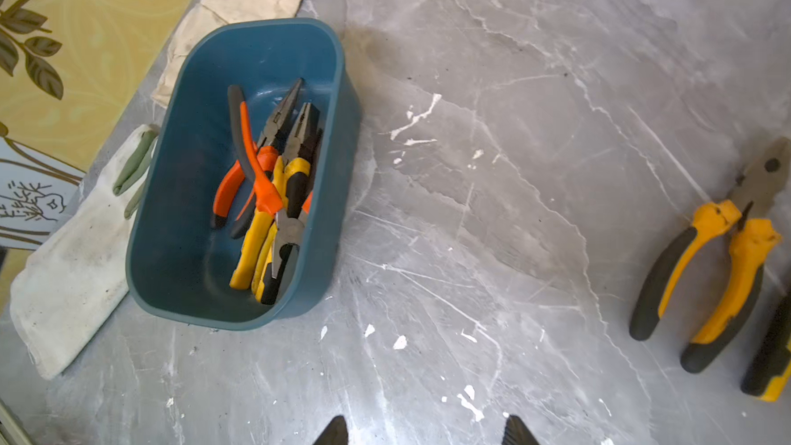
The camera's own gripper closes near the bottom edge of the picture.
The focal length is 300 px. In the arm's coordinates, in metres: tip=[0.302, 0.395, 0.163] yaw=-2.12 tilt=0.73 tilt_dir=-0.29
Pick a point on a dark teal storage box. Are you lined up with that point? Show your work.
Dark teal storage box: pixel (181, 186)
Spot straight below the gripper: (462, 376)
Offset right in the image ≈ -0.247 m
Offset up in the image ≈ 0.153 m
Image right, in the arm's axes = (cos(yaw), sin(yaw)) = (cos(-2.12), sin(-2.12)) = (-0.522, -0.853)
Image up, in the arm's axes = (-sin(yaw), cos(yaw)) = (0.853, -0.522)
Move = offset right * image right + offset up * image up = -0.247 * (-0.522, -0.853) + 0.153 * (0.853, -0.522) = (0.259, 0.131) m
Target = tip + move = (0.302, 0.395) + (0.259, 0.131) = (0.561, 0.526) m
Distance to move = sqrt(0.259^2 + 0.131^2) = 0.290 m
Lined up (within 0.02 m)? 0.290 >= 0.02, so no
